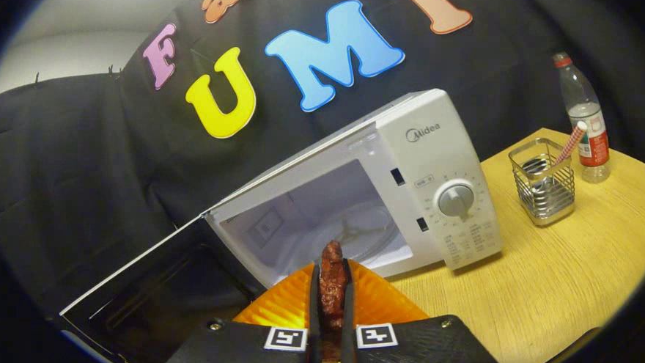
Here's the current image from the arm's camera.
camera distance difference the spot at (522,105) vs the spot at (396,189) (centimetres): 22.8
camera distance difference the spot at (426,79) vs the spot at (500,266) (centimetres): 32.0
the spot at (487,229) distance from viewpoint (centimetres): 21.7
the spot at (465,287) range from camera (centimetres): 23.0
